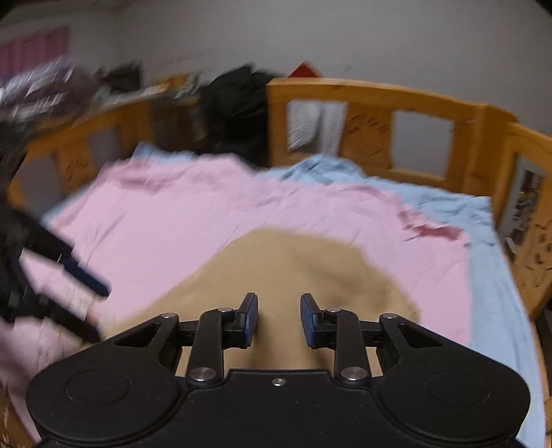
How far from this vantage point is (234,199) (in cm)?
51.7

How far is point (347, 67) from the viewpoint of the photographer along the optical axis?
5.632 ft

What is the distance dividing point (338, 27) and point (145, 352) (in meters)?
2.339

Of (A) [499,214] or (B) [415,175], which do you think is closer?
(A) [499,214]

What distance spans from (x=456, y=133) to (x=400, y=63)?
163.5 cm

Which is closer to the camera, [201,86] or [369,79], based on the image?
[201,86]

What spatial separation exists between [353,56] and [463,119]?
5.595 ft

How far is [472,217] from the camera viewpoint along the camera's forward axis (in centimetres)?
42.7

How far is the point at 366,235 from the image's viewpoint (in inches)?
16.39

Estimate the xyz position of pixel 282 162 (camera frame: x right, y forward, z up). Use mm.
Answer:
(0, 683, 208)

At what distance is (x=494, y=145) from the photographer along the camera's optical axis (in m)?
0.399

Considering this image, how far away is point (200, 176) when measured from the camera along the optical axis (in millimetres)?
559

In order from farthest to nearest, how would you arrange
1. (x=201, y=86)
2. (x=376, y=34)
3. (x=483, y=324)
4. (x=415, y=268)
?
(x=376, y=34) → (x=201, y=86) → (x=415, y=268) → (x=483, y=324)

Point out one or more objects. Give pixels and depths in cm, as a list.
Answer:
- white towel (314,124): 96.8 cm
- light blue sheet (489,261): 34.2 cm

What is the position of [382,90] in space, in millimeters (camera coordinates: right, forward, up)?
(228, 483, 337)

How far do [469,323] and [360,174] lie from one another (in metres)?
0.424

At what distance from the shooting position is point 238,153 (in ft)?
3.172

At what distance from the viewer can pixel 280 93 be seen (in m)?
0.576
